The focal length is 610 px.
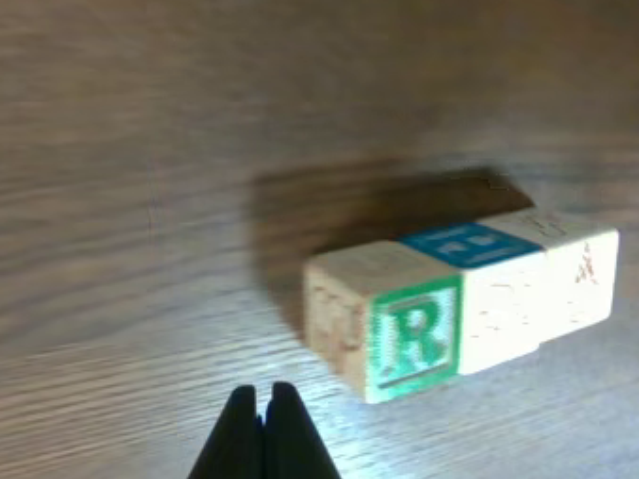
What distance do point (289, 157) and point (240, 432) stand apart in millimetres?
96

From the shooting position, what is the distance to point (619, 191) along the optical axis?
0.236 metres

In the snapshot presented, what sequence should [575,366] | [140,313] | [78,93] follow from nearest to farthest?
[78,93], [140,313], [575,366]

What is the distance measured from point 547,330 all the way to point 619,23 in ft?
0.359

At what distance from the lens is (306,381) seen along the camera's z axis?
0.184 m

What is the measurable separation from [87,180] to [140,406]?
0.202ft

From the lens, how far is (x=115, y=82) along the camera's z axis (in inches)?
5.23

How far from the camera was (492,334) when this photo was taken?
0.173 metres

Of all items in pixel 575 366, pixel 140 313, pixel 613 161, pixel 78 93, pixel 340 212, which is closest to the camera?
pixel 78 93

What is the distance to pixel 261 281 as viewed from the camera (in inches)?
6.57

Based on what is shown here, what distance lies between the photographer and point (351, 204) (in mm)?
175

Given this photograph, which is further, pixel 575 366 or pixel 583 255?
pixel 575 366

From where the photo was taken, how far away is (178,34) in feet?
0.450

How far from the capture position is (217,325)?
0.537 feet

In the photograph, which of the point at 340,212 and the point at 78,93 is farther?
the point at 340,212

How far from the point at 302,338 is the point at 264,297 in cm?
1.9

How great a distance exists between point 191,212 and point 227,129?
0.074ft

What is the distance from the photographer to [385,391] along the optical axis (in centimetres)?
15.9

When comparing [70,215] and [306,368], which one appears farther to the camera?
[306,368]

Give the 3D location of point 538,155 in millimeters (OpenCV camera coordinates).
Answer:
(72, -28, 209)

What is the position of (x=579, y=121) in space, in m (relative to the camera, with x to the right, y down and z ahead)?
(0.088, -0.041, 0.214)

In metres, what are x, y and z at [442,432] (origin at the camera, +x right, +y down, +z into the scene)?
(0.042, 0.067, 0.221)

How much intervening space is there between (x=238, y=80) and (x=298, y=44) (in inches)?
0.75
